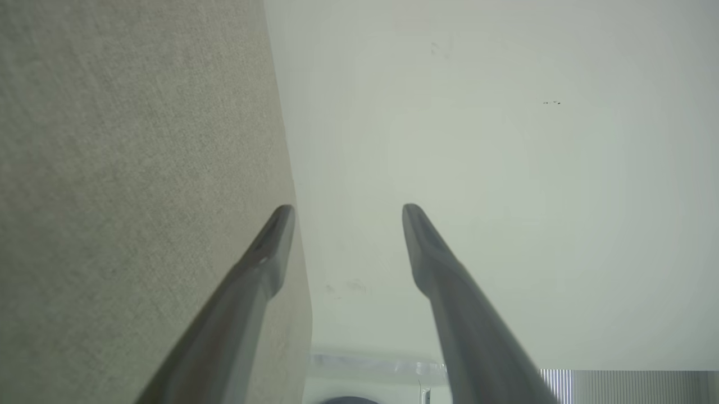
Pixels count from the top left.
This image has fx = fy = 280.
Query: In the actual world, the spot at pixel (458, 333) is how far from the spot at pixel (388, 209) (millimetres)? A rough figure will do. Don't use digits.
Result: Six hundred seventy millimetres.
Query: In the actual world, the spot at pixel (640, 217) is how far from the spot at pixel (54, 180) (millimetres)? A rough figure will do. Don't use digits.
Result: One thousand seventy-two millimetres.
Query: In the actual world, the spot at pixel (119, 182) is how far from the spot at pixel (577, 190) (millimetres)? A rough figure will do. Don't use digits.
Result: Eight hundred fifty-eight millimetres.
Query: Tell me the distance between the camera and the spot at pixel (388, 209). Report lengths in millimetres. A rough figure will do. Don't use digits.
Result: Seven hundred thirty millimetres.
